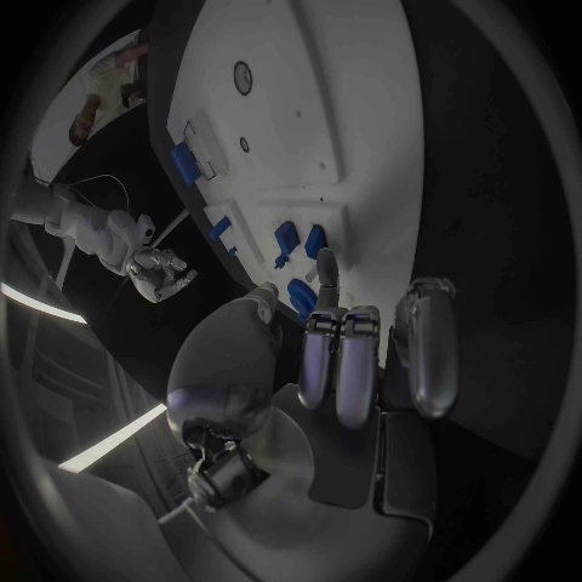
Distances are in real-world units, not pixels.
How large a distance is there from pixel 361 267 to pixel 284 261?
11.7 centimetres

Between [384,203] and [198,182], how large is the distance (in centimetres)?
35.2

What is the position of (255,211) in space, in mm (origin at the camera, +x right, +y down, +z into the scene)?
(-52, -88, 213)

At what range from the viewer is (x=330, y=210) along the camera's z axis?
116mm

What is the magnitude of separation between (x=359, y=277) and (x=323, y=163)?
0.092 meters

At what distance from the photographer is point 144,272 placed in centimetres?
28.9

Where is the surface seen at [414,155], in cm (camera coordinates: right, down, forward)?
(6.3, -5.6, 6.0)

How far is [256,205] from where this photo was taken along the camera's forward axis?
0.611 feet

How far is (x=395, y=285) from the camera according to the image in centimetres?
12.4

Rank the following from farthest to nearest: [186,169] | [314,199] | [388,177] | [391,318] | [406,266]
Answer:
[186,169] > [391,318] > [314,199] > [406,266] > [388,177]

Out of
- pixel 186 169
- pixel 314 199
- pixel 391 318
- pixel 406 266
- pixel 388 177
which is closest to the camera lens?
pixel 388 177

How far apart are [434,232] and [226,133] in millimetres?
209

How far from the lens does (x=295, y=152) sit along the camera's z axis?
0.332 ft

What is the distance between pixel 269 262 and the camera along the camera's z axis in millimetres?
292

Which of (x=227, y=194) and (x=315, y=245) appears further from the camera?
(x=227, y=194)

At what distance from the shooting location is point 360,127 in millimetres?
70

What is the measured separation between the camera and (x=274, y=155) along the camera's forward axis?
11.5 cm

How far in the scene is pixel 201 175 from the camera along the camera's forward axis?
237mm

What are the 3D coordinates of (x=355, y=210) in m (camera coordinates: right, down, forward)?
(0.046, -0.047, 0.110)

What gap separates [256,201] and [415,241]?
17.7 cm

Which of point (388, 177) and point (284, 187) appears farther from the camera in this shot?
point (284, 187)

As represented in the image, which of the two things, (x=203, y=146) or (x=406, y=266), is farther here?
(x=203, y=146)

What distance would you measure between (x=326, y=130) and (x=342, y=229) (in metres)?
0.059
